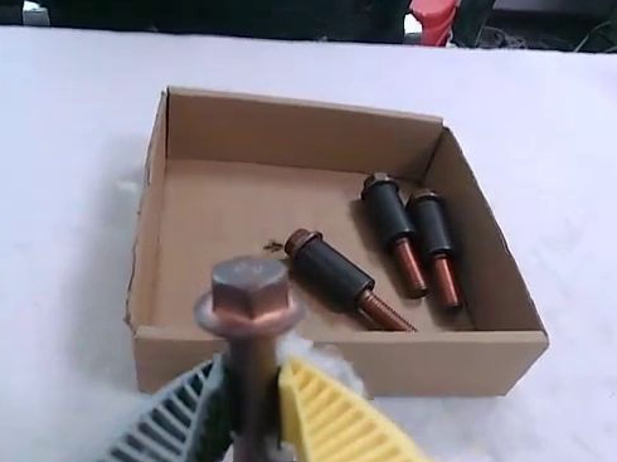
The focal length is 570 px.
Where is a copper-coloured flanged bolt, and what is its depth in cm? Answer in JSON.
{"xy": [316, 262], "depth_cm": 27.5}
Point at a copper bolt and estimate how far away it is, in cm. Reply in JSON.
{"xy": [442, 266], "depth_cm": 29.1}
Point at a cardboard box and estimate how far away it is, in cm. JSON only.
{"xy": [246, 170], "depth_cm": 33.7}
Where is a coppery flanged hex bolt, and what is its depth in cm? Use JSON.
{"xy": [249, 309], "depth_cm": 10.8}
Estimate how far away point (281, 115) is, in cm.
31.4
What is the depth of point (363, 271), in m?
0.28
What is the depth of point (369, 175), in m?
0.34
